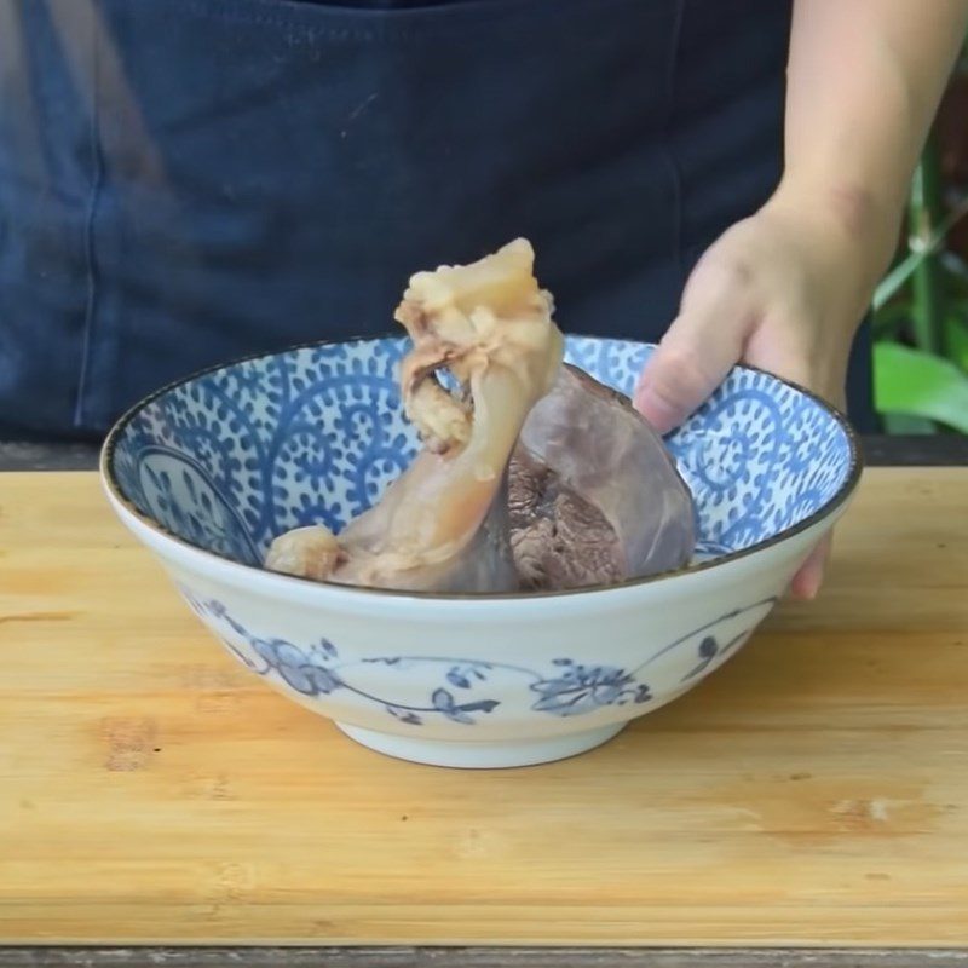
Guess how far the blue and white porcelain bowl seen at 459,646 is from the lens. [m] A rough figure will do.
0.71 metres

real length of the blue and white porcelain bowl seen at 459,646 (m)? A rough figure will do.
0.22 metres

